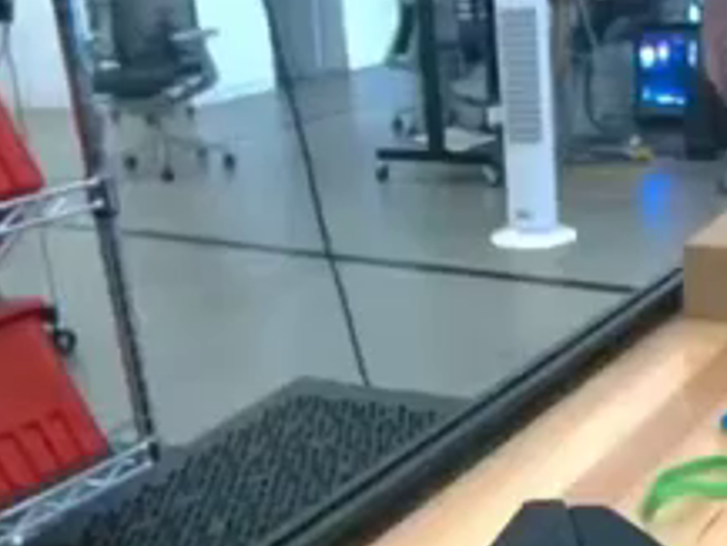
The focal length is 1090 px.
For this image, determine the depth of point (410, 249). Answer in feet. 12.4 ft
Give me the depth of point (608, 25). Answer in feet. 14.3 ft
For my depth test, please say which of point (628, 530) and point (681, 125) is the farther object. point (681, 125)
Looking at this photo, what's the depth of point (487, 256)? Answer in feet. 11.7 ft
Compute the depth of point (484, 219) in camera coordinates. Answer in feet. 13.4 ft
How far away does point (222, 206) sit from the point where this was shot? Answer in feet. 15.0 ft
